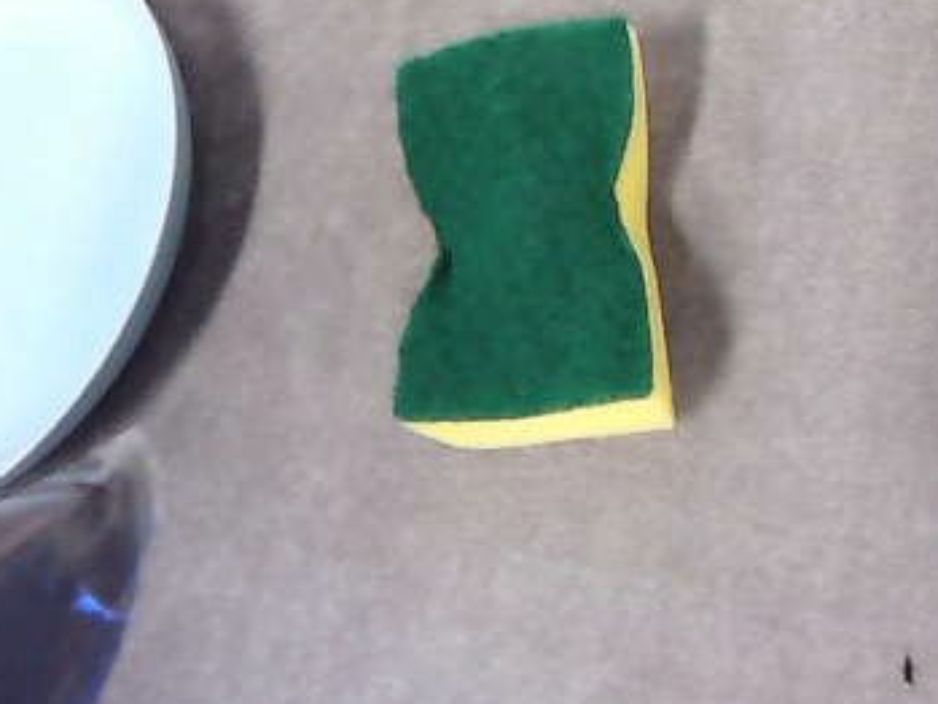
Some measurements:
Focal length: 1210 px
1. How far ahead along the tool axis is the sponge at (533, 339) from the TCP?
13.8 centimetres
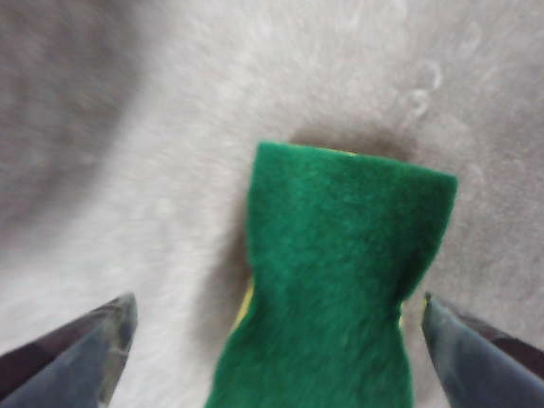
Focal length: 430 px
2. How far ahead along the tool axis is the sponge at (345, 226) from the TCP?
0.8 centimetres
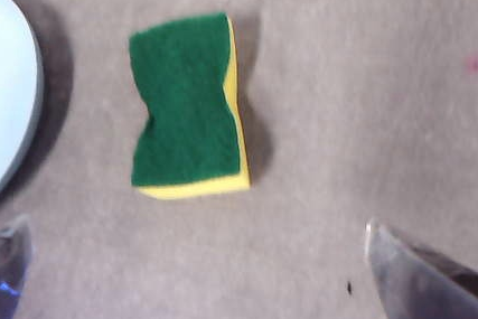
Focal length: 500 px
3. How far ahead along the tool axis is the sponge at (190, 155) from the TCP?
14.0 centimetres
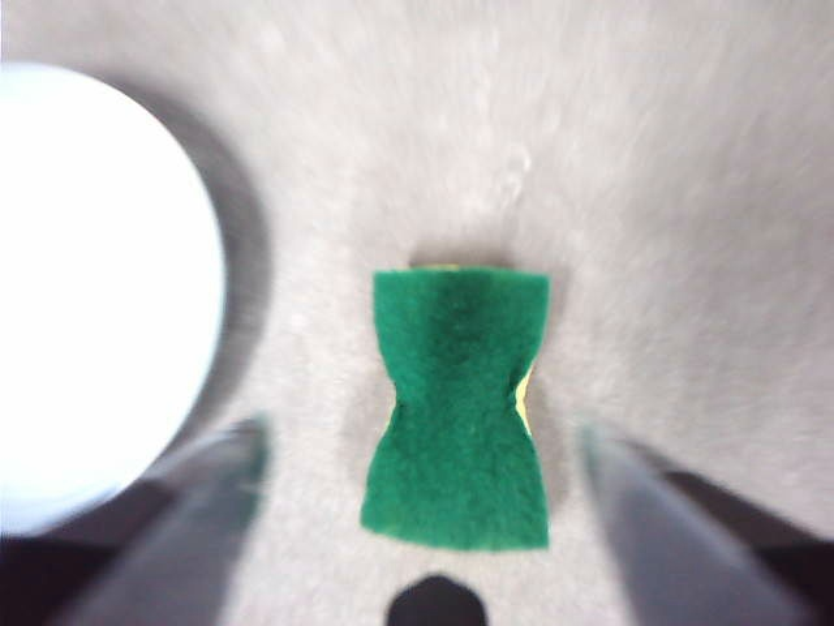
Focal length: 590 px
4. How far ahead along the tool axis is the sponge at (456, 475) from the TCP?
5.5 centimetres
